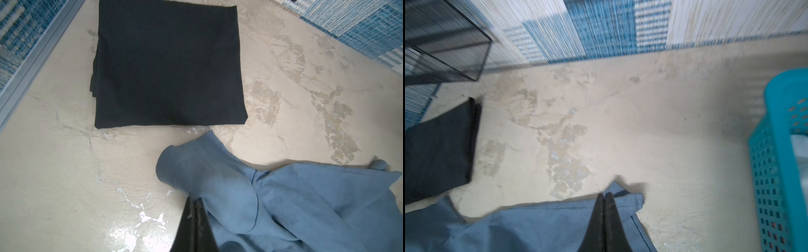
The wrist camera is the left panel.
Relative to the camera, the folded black t-shirt at 168,65 sits at a depth of 9.6 in.
The camera sees the blue-grey t-shirt at 305,207 at a depth of 9.9 in.
Of the two, point 106,141 and point 310,92, the one nearest the camera is point 106,141.
